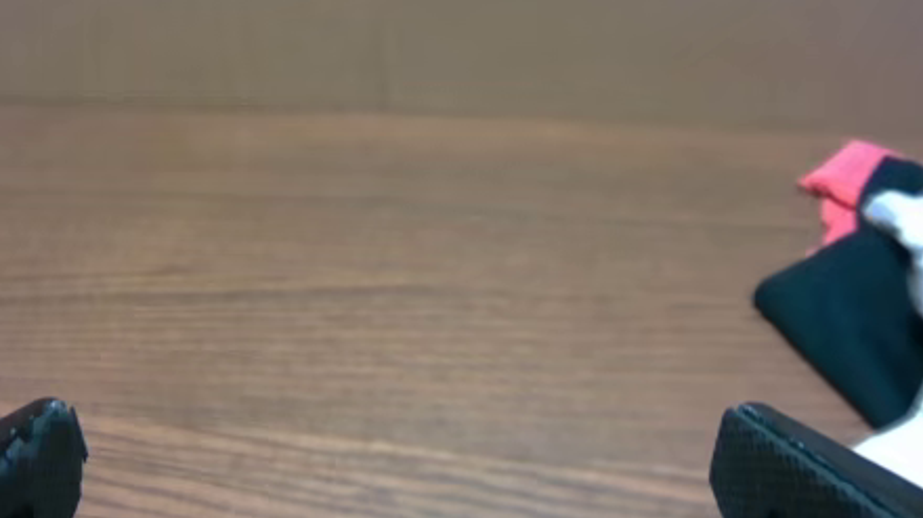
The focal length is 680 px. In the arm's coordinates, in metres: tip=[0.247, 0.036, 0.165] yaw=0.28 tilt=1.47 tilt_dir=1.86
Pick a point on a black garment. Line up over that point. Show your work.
Black garment: pixel (833, 303)
Where the gripper would land: below the picture
Error right in the picture ≈ 0.227 m
Error up in the picture ≈ 0.219 m
Picture right, in the arm's axes = (cos(yaw), sin(yaw)) = (cos(0.28), sin(0.28)) = (0.961, 0.276)
Picture up, in the arm's axes = (-sin(yaw), cos(yaw)) = (-0.276, 0.961)
Move = error right × picture right + error up × picture up = 0.227 × (0.961, 0.276) + 0.219 × (-0.276, 0.961) = (0.158, 0.273) m
New position = tip + move = (0.247, 0.036) + (0.158, 0.273) = (0.405, 0.309) m
Length of the move = √(0.158² + 0.273²) = 0.315 m
Lined up before moving (within 0.02 m)? 0.315 ≥ 0.02, so no
